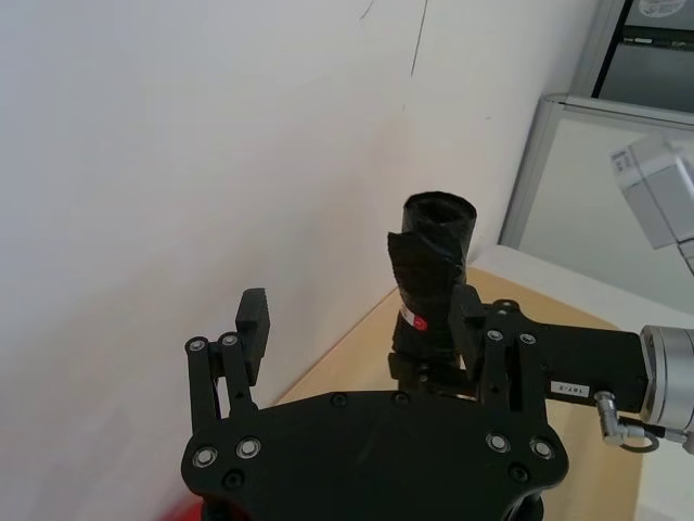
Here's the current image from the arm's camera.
Which is more close to camera, the surface at (278, 35) or the surface at (554, 457)?
1. the surface at (278, 35)
2. the surface at (554, 457)
-> 2
Estimate the distance from the camera to the surface at (300, 135).
1. 269mm
2. 133mm
-> 1
Let me check the distance from the surface at (137, 494) to the surface at (27, 114).
1. 226mm
2. 426mm
-> 1
